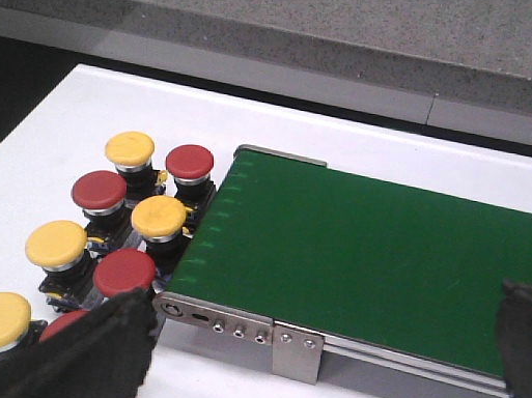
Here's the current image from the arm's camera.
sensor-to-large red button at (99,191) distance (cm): 37.5
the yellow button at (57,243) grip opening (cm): 3.7
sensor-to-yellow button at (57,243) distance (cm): 34.2
